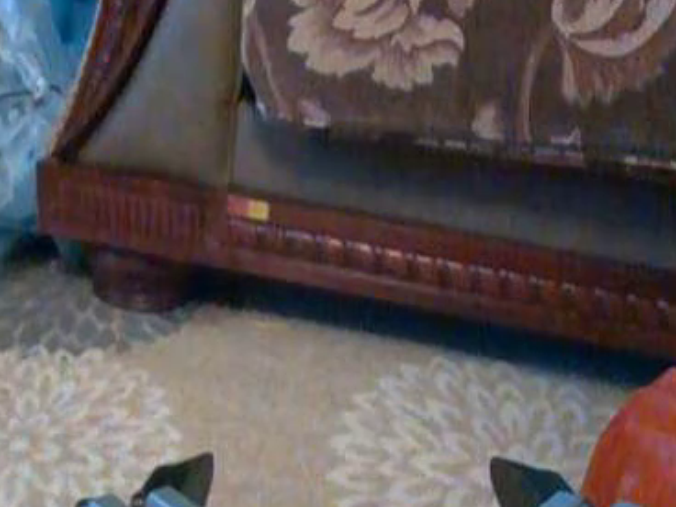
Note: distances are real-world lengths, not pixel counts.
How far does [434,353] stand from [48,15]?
694 millimetres

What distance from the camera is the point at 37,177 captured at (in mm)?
814

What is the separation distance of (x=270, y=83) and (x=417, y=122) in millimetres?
169

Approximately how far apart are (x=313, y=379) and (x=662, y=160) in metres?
0.453

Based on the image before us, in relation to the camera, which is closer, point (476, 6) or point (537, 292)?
point (476, 6)

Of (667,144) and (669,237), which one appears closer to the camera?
(667,144)

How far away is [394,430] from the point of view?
725 millimetres

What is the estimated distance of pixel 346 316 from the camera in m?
0.937

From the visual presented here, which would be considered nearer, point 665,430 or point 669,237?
point 665,430

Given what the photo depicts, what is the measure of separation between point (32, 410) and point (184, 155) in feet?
0.979

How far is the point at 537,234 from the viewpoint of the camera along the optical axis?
774mm

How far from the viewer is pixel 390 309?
3.181 feet

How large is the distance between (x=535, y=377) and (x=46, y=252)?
786 mm

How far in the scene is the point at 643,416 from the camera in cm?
25.1

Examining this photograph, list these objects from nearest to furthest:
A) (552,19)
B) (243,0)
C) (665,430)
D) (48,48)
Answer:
(665,430) → (552,19) → (243,0) → (48,48)

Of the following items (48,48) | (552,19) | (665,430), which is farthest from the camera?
(48,48)

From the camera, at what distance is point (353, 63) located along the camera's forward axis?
0.653m

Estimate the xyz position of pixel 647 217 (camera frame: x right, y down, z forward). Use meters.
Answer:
(0.385, -0.033, 0.749)

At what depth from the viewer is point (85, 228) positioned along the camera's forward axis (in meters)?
0.819

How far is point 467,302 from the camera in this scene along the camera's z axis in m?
0.787

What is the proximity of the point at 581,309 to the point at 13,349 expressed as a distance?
2.405 feet

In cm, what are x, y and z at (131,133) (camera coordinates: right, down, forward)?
(-27.3, -11.9, 78.7)

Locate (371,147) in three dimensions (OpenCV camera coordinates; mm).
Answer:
(43, -100, 762)
